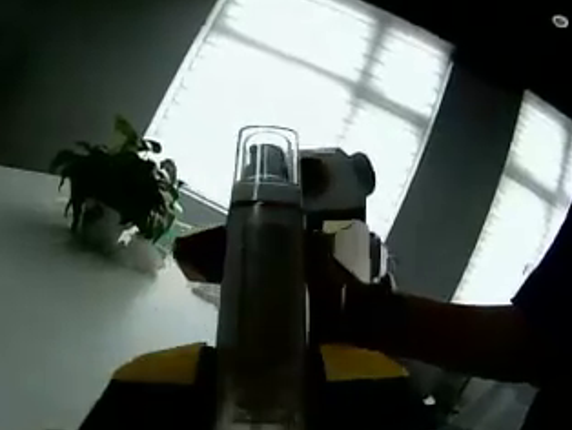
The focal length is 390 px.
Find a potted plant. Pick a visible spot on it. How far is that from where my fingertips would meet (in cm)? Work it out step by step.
Where the fingertips would meet: pixel (234, 319), depth ~ 12.4 cm
Potted plant: pixel (122, 190), depth ~ 100.3 cm
Ahead = object depth - fingertip depth = 100.3 - 12.4 = 87.9 cm
Right of the fingertips ~ -31.8 cm
Down from the fingertips ~ 0.0 cm
Distance = sqrt(ahead**2 + right**2 + down**2) = sqrt(87.9**2 + (-31.8)**2 + 0.0**2) = 93.5 cm
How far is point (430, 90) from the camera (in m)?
2.47
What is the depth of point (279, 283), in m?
0.11
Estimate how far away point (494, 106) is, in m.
2.34
